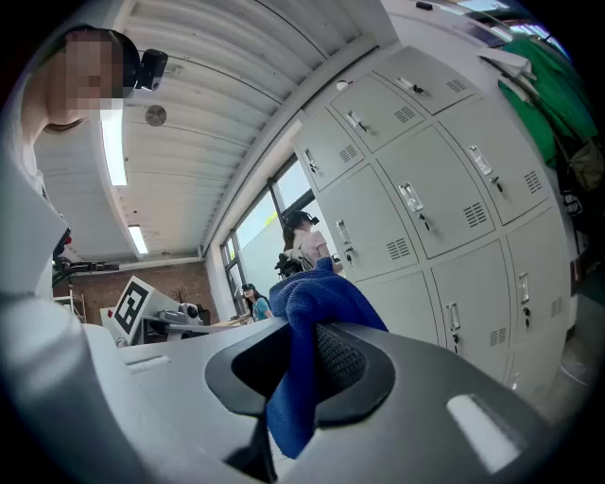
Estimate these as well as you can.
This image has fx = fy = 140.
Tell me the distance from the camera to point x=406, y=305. 44.5 cm, roughly.
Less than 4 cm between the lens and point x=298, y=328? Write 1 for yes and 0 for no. 0
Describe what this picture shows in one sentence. A gripper holds a blue cloth in a room with grey metal lockers, a white corrugated ceiling and several people, some wearing head-mounted gear.
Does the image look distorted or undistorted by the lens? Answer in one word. Distorted
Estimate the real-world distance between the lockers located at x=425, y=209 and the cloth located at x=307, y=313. Around 53.5 cm, point to point.
